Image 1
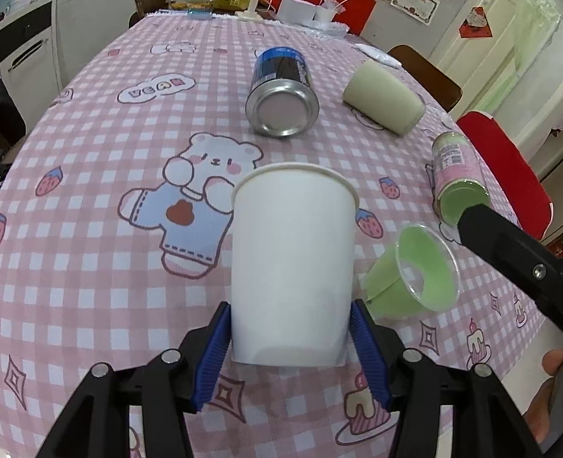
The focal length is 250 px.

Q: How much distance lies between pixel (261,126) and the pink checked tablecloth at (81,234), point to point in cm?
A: 17.3 cm
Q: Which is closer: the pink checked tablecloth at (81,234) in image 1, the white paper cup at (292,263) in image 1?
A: The white paper cup
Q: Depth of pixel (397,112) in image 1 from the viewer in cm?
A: 28.6 cm
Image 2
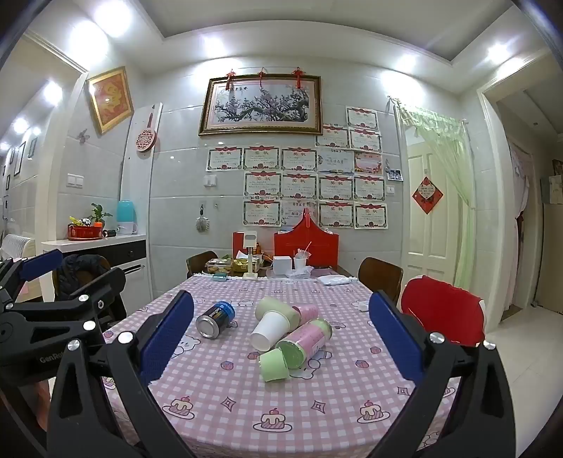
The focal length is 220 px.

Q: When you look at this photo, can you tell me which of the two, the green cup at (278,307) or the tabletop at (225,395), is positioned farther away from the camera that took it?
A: The green cup
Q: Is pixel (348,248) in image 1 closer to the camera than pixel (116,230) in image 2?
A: Yep
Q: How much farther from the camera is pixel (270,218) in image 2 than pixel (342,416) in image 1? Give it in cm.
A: 144.3 cm
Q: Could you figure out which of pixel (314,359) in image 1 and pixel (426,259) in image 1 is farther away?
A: Pixel (426,259) in image 1
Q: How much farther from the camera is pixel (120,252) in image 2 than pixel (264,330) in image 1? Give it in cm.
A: 114.4 cm
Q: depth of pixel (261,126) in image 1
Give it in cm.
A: 21.8 cm
